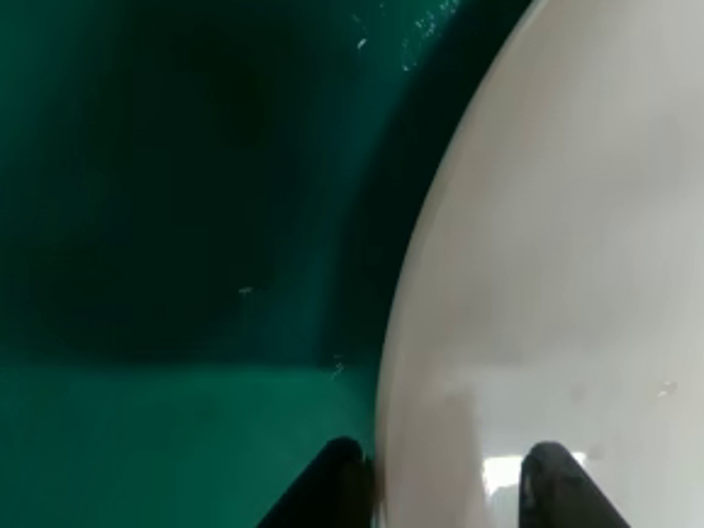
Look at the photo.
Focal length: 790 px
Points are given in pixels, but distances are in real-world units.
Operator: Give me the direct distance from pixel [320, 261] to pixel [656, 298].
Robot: 4.5 cm
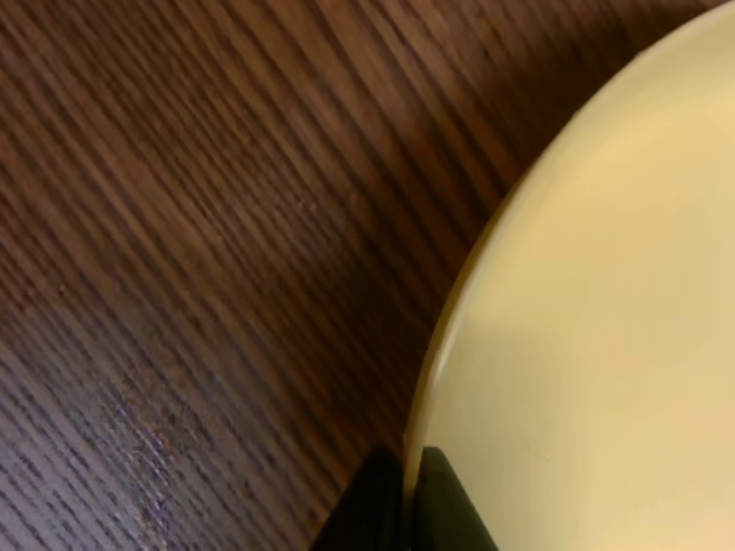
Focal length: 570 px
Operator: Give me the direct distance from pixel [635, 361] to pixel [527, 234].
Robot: 3.7 cm
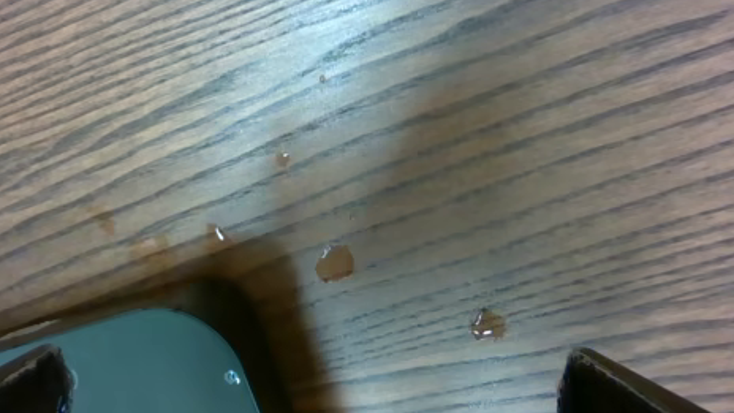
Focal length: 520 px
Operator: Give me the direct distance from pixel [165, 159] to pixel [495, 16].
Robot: 12.2 cm
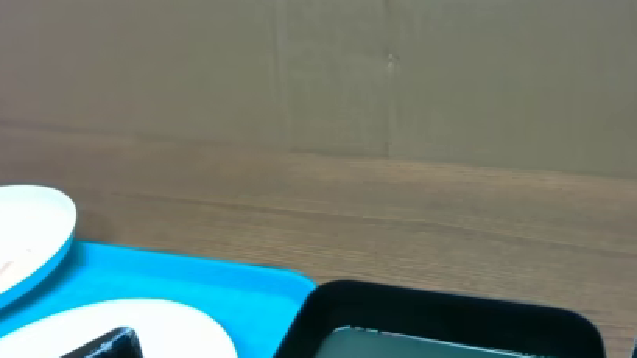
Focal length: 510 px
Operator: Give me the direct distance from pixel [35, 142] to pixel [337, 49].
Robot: 47.5 cm
